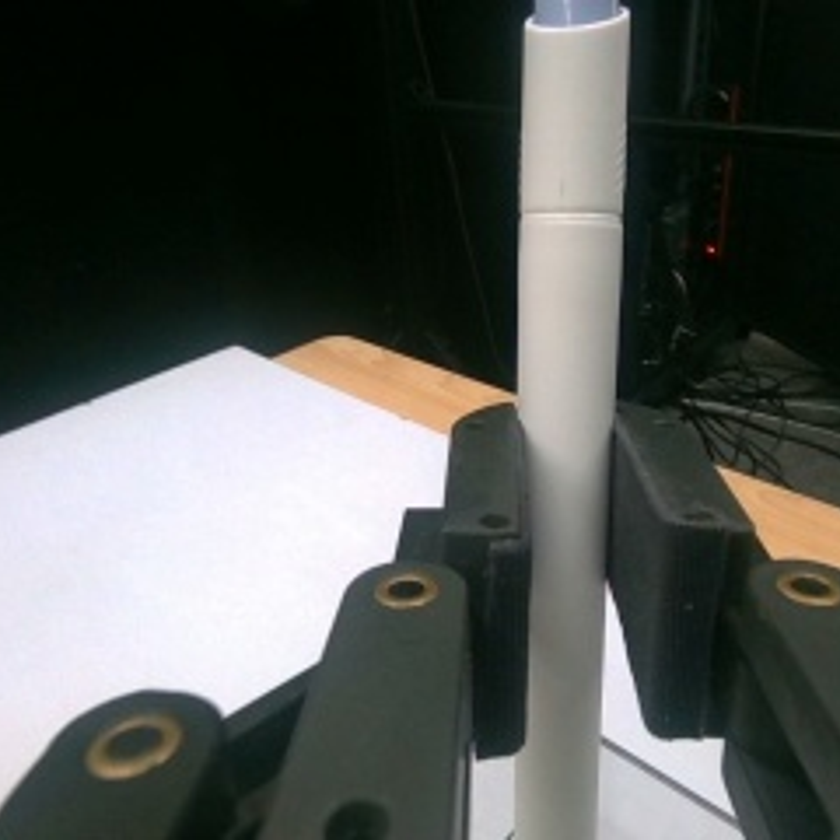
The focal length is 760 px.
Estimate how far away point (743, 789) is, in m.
0.07
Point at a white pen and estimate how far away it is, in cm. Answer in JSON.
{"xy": [568, 404], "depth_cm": 9.3}
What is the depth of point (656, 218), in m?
1.82
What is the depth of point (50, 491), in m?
0.45
